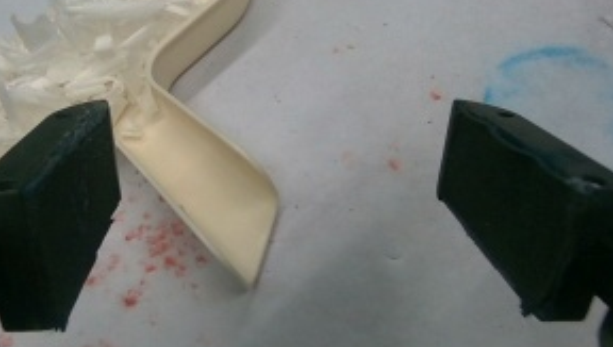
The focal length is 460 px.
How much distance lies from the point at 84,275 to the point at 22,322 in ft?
0.045

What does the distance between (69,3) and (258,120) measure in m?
0.088

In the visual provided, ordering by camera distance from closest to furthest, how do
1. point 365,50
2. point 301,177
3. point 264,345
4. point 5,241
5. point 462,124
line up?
point 5,241 < point 462,124 < point 264,345 < point 301,177 < point 365,50

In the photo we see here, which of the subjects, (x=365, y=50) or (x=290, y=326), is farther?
(x=365, y=50)

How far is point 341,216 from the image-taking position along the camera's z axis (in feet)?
0.472

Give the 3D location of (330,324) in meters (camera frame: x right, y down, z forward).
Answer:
(0.006, 0.041, 0.129)

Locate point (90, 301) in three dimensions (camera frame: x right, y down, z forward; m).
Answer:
(-0.070, 0.041, 0.143)

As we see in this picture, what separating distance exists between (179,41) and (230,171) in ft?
0.183

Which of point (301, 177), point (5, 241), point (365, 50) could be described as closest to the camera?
point (5, 241)

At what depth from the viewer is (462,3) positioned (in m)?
0.175

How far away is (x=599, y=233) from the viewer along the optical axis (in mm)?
73

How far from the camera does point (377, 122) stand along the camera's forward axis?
0.157 meters

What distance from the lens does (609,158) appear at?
13.9 centimetres

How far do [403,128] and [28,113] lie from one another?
132mm

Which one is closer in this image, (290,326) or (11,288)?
(11,288)

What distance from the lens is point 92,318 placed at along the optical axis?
0.461 ft

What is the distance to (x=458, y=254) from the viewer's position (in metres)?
0.133

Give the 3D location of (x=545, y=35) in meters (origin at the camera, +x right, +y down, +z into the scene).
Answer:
(0.079, -0.047, 0.162)

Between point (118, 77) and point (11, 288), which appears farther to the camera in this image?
point (118, 77)

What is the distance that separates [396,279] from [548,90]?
0.255 ft

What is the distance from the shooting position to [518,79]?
0.156m

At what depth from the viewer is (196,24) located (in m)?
0.172

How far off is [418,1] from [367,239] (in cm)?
9.8
